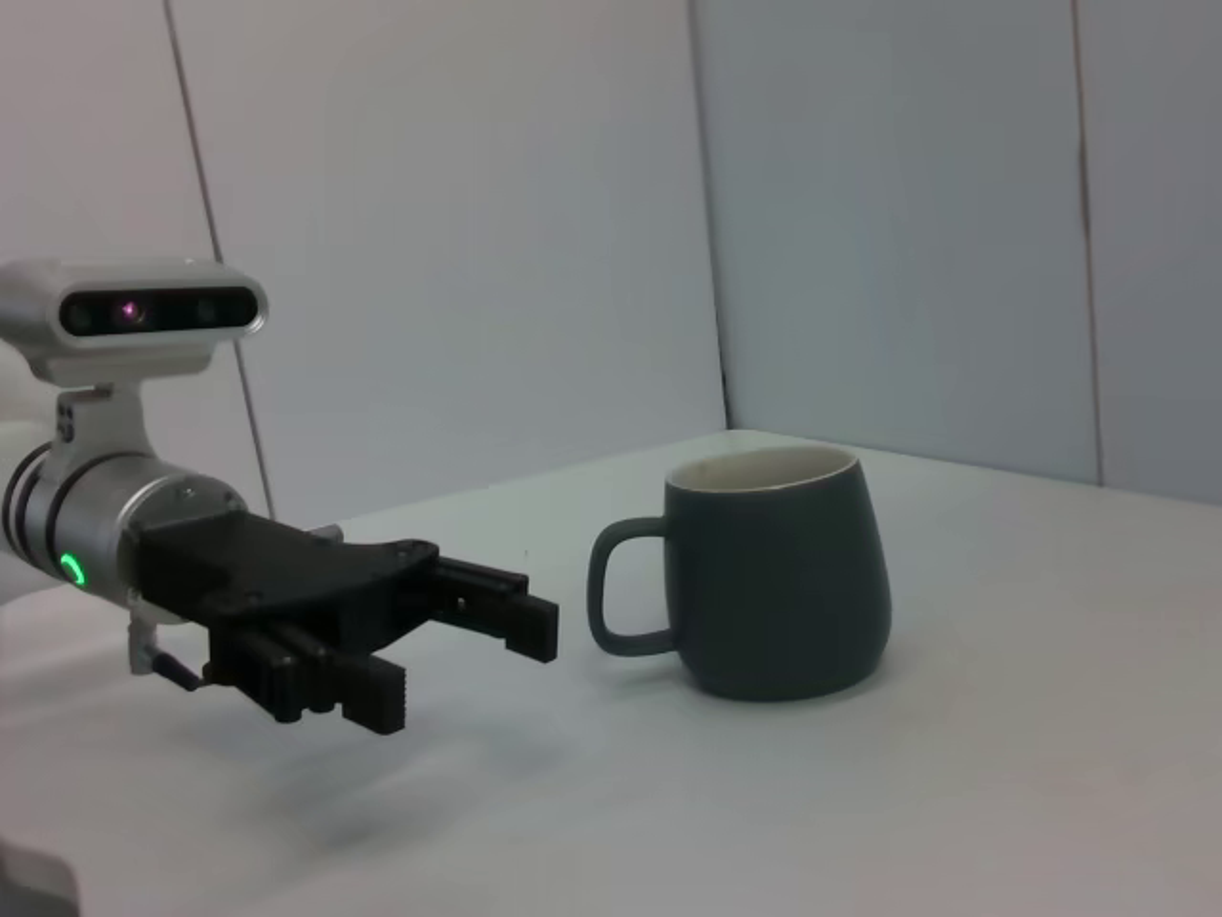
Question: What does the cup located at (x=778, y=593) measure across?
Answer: about 13.2 cm

